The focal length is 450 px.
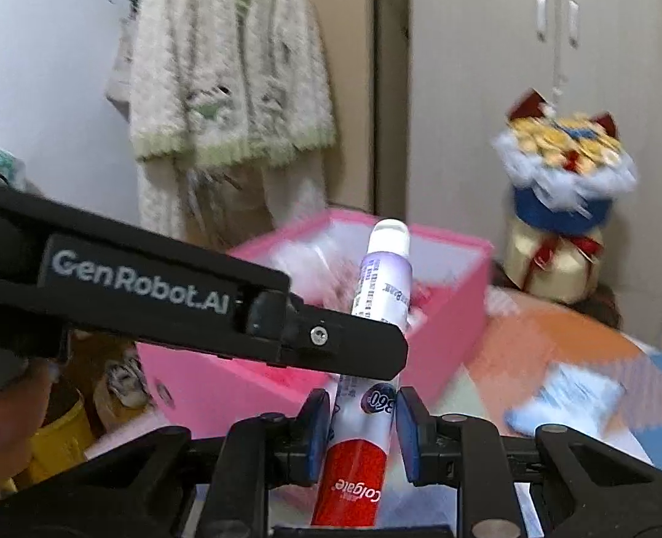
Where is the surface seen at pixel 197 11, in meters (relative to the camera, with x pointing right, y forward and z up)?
(-0.315, 0.915, 0.598)

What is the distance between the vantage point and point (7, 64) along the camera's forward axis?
3.441 ft

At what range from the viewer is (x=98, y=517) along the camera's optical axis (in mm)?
55

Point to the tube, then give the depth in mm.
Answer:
(363, 403), 123 mm

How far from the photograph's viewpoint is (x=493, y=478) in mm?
67

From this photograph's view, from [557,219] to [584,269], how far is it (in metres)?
0.128

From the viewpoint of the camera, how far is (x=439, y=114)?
1.031m

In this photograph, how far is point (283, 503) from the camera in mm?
299

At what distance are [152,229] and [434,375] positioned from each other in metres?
0.912

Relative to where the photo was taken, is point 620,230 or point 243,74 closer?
point 620,230

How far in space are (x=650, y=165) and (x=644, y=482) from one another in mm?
1020

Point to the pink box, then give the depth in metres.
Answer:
(449, 325), 0.344 metres

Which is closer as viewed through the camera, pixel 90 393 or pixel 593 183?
pixel 593 183

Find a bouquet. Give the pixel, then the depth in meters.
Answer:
(563, 194), 0.690 meters

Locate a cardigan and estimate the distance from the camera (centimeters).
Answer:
(225,71), 99.3 centimeters

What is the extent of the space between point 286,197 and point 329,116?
0.283 m

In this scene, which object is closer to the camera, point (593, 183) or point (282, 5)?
point (593, 183)

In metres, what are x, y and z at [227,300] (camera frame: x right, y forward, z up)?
(-0.020, 0.086, -0.006)

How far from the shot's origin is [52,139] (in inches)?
49.81

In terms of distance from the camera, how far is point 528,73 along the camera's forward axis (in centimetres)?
88.5

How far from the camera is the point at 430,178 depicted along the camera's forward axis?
1104 mm
